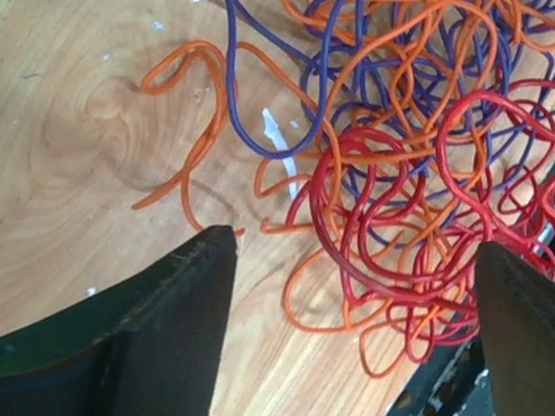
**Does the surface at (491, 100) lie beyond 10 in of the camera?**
No

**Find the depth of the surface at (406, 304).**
0.239 m

